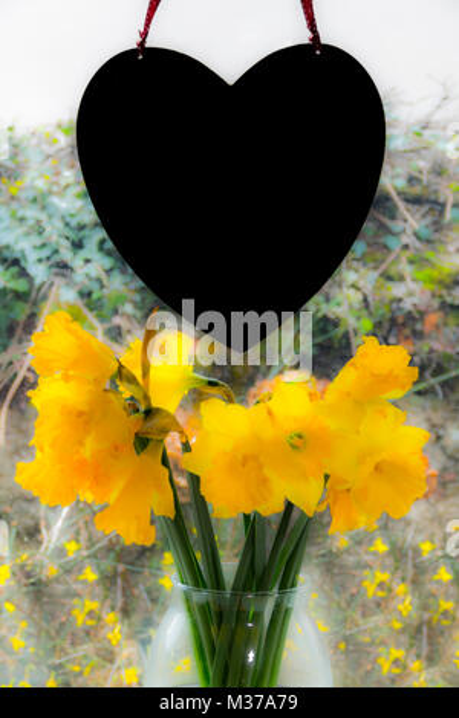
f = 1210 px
Quick check: width of the heart-shaped blackboard in centimetres?
Answer: 20.9
Quick check: width of the bunch of daffodils in centimetres?
Answer: 23.5
distance from camera to the green stem at (188, 576) in centimetres?
Answer: 77.2
